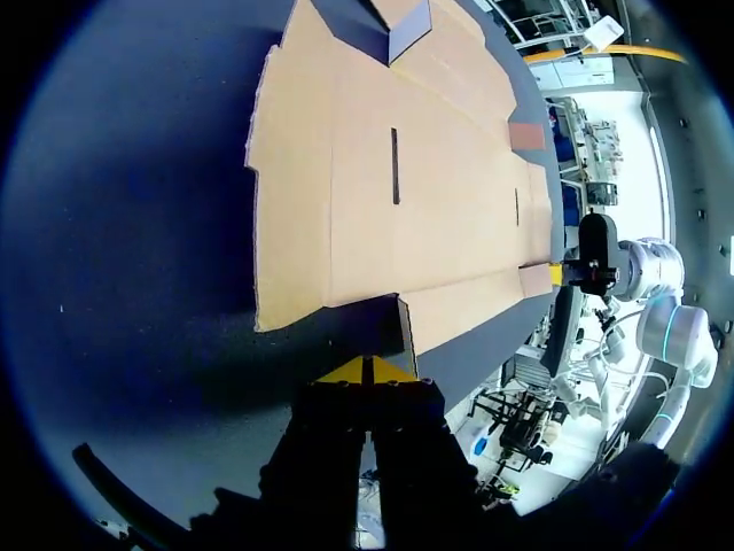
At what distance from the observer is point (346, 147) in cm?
9.9

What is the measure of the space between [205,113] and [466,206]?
165mm

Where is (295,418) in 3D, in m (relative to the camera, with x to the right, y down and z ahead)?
(-0.024, 0.049, 0.066)

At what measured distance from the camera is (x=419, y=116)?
0.412ft

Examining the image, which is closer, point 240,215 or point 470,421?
point 240,215

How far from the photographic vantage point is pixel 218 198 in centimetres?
7.2

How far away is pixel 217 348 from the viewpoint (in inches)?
2.97

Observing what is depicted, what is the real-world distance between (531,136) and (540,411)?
2.14m

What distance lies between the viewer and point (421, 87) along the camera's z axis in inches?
4.95

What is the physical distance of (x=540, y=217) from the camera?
0.26 meters

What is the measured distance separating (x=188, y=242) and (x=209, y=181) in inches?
0.90

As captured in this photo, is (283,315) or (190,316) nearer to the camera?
(190,316)

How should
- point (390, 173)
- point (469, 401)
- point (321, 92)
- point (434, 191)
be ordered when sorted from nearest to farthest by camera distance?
1. point (321, 92)
2. point (390, 173)
3. point (434, 191)
4. point (469, 401)

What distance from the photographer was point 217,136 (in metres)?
0.07

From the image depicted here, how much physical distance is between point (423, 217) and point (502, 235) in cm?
12.0

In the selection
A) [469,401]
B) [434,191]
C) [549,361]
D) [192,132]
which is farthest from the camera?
[469,401]

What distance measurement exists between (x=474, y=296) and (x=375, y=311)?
0.10 m

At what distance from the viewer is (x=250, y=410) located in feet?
0.27

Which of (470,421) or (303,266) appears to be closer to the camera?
(303,266)

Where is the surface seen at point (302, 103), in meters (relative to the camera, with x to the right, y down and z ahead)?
(-0.028, -0.070, 0.083)

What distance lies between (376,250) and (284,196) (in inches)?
1.95

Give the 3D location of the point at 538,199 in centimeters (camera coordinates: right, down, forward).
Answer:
(22.2, -9.2, 25.2)

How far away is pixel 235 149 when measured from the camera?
0.240 feet
